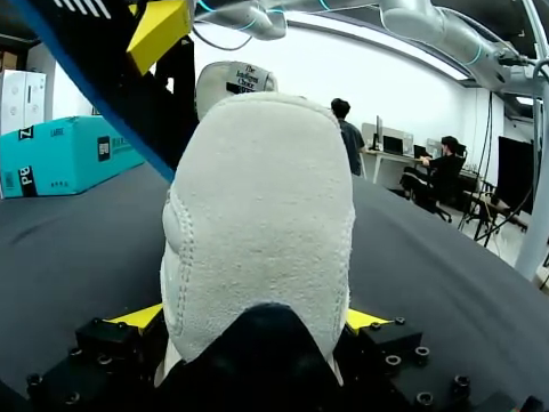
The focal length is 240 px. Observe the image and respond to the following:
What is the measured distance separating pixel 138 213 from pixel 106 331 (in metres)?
0.267

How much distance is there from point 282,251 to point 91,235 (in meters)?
0.252

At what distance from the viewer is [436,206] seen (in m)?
2.905

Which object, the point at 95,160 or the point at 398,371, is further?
the point at 95,160

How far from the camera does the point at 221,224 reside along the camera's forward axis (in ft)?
0.242

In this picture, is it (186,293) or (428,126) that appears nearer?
(186,293)

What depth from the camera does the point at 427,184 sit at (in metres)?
2.756

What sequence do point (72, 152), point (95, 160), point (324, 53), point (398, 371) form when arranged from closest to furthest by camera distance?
point (398, 371)
point (72, 152)
point (95, 160)
point (324, 53)

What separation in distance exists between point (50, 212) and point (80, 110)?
3.708 metres

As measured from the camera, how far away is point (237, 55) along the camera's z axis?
277.8 centimetres

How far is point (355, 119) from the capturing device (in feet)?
10.652

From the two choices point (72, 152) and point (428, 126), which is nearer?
point (72, 152)

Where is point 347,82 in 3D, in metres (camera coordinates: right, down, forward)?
(1.088, -1.776, 3.056)

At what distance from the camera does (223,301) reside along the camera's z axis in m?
0.070

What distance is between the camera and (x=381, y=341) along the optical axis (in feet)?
0.211

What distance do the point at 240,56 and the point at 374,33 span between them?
6.457 ft

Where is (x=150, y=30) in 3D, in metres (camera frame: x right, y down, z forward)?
(-0.052, -0.079, 0.075)

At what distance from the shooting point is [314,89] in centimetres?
305.3

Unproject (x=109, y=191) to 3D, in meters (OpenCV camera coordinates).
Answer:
(-0.315, -0.032, 0.383)

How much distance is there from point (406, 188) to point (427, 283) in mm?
3527

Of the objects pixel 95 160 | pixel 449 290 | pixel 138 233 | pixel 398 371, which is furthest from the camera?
pixel 95 160

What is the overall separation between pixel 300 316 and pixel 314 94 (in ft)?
11.299

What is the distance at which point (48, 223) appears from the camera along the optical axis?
22.4 cm
